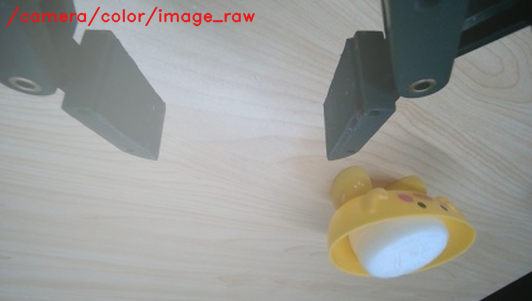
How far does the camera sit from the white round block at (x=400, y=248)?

Around 17.8 cm.

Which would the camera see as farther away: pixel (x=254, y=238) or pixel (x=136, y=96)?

Pixel (x=254, y=238).

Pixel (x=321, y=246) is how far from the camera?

Around 28.0 cm.

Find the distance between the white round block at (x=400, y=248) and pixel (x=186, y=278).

Around 20.5 cm.

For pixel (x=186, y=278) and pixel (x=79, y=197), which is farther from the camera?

Pixel (x=186, y=278).

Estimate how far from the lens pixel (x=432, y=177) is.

Around 24.2 cm.

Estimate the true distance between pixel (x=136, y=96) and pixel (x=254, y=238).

Around 19.1 cm.

